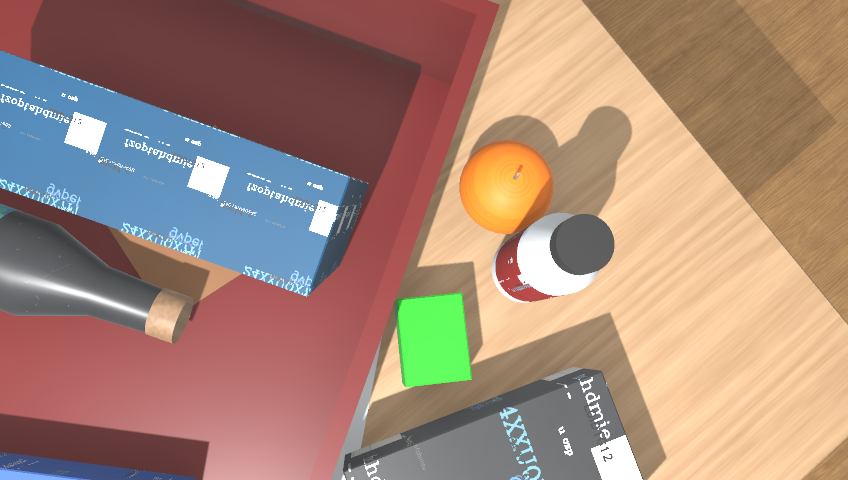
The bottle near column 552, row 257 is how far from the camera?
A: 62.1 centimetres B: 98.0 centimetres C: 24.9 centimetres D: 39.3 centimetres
D
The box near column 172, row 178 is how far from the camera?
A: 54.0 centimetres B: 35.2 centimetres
B
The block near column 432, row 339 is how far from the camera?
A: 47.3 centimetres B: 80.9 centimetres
A
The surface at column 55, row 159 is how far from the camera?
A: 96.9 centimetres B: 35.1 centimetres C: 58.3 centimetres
B
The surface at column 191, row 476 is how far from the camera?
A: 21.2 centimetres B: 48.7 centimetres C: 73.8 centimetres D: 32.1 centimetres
B
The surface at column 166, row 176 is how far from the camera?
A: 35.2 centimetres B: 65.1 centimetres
A
